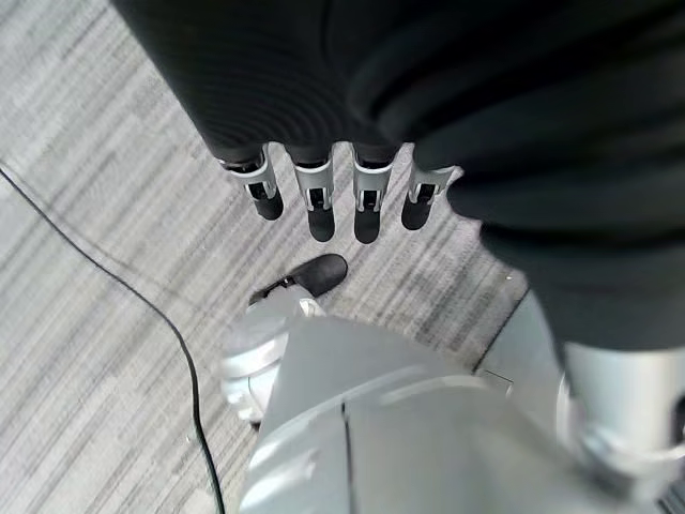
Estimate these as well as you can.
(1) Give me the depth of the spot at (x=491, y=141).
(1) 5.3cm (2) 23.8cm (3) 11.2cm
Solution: 1
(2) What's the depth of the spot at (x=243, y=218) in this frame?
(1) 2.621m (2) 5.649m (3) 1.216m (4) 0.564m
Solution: 4
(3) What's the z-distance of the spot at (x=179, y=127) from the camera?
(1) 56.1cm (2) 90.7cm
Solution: 1
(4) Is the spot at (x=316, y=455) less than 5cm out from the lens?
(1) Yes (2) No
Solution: 2
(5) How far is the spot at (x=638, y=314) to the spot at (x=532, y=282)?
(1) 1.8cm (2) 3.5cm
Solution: 1
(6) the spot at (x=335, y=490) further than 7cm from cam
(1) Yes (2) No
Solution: 1
